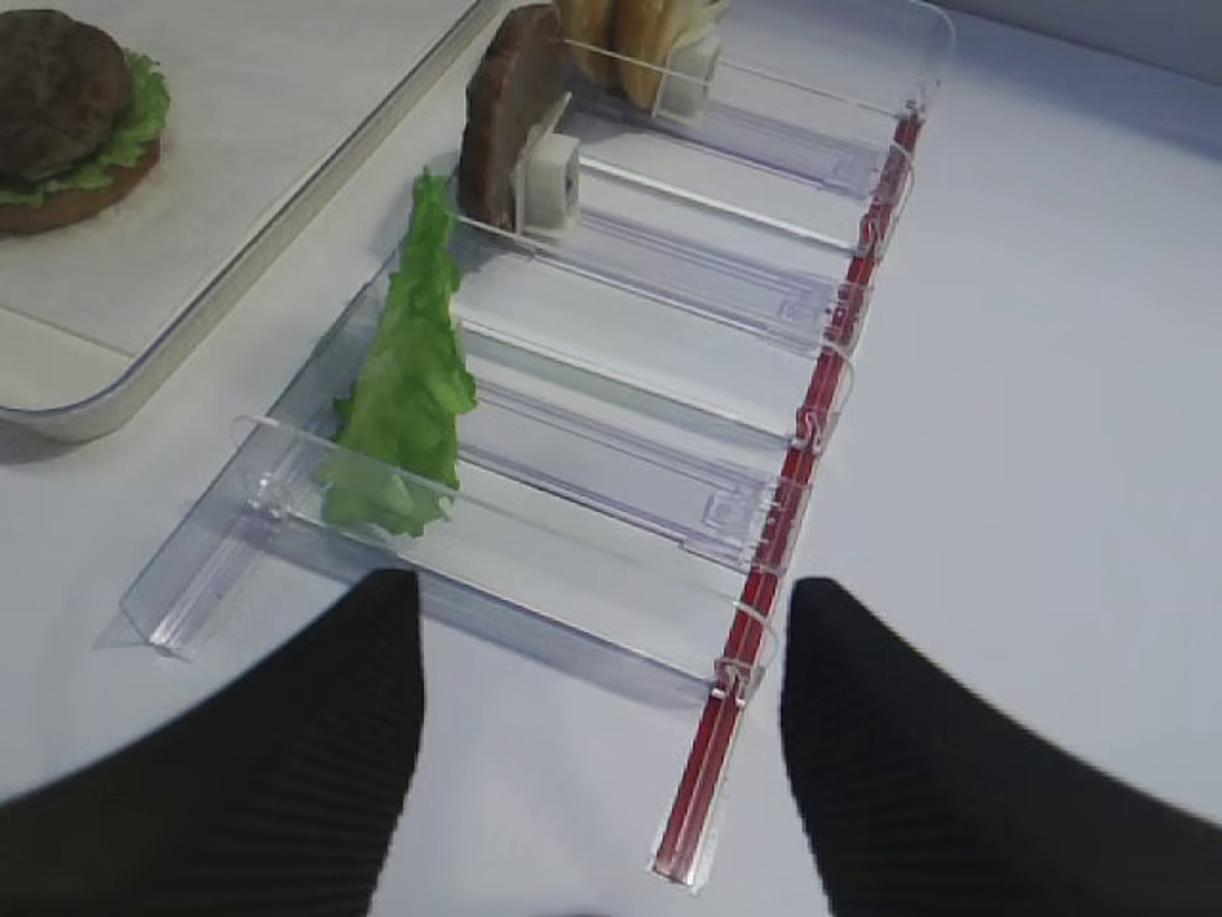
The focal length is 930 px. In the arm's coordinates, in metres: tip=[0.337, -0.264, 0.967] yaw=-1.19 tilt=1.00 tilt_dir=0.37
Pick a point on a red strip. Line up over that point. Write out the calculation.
Red strip: at (676, 860)
Spot straight below the gripper: (594, 875)
Gap right in the image ≈ 0.023 m
Gap up in the image ≈ 0.005 m
Image right, in the arm's axes = (cos(yaw), sin(yaw)) = (cos(-1.19), sin(-1.19)) = (0.372, -0.928)
Image up, in the arm's axes = (-sin(yaw), cos(yaw)) = (0.928, 0.372)
Move = gap right × image right + gap up × image up = 0.023 × (0.372, -0.928) + 0.005 × (0.928, 0.372) = (0.013, -0.019) m
Goal = tip + move = (0.337, -0.264) + (0.013, -0.019) = (0.350, -0.283) m
Distance to move = √(0.013² + (-0.019)²) = 0.023 m
Lined up already (within 0.02 m)? 0.023 ≥ 0.02, so no
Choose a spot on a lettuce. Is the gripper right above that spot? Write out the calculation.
Lettuce: at (413, 390)
Spot straight below the gripper: (594, 875)
Gap right in the image ≈ -0.056 m
Gap up in the image ≈ 0.116 m
Image right, in the arm's axes = (cos(yaw), sin(yaw)) = (cos(-1.19), sin(-1.19)) = (0.372, -0.928)
Image up, in the arm's axes = (-sin(yaw), cos(yaw)) = (0.928, 0.372)
Move = gap right × image right + gap up × image up = -0.056 × (0.372, -0.928) + 0.116 × (0.928, 0.372) = (0.087, 0.095) m
Goal = tip + move = (0.337, -0.264) + (0.087, 0.095) = (0.424, -0.169) m
Distance to move = √(0.087² + 0.095²) = 0.129 m
Lined up (within 0.02 m)? 0.129 ≥ 0.02, so no
